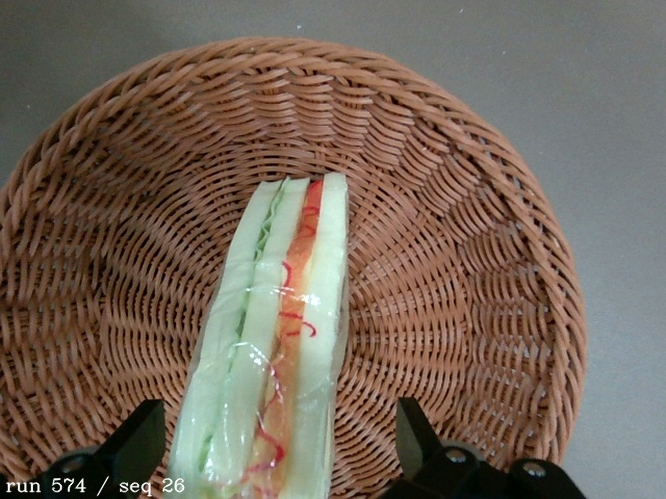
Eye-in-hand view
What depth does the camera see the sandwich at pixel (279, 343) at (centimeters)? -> 14.0 centimeters
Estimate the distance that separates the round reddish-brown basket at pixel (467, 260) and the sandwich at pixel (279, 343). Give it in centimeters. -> 12.3 centimeters
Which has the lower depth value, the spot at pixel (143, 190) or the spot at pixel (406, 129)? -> the spot at pixel (406, 129)
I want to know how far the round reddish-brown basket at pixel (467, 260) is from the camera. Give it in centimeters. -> 21.7 centimeters
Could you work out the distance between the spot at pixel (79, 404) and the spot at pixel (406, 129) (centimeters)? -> 22.8 centimeters
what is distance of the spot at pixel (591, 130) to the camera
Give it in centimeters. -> 22.8 centimeters
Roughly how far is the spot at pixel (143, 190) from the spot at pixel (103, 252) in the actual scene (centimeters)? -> 4.1 centimeters
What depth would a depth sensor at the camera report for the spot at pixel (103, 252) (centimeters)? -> 22.3 centimeters
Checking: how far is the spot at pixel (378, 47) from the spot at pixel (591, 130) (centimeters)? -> 13.0 centimeters
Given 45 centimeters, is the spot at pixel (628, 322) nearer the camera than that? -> yes
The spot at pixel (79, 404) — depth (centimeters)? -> 22.3 centimeters
